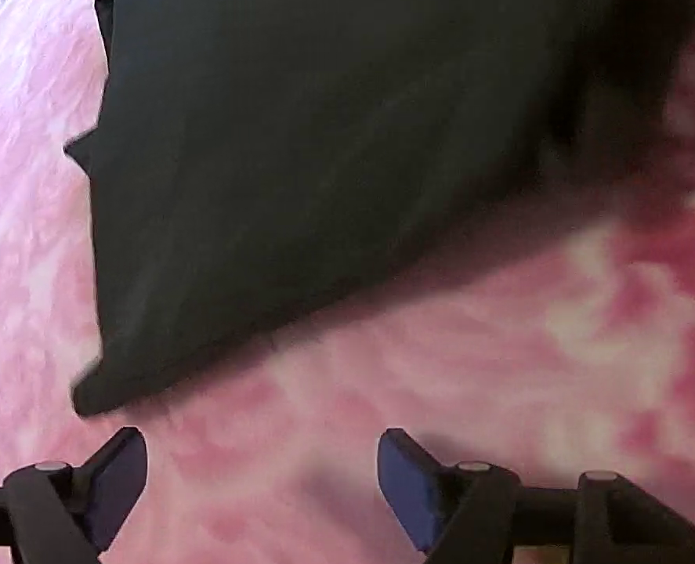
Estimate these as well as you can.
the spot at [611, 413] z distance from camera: 13.6 cm
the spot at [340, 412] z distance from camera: 18.4 cm
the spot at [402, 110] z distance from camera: 20.1 cm
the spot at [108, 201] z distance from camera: 29.0 cm
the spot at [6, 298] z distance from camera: 37.3 cm
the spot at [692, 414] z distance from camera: 12.3 cm
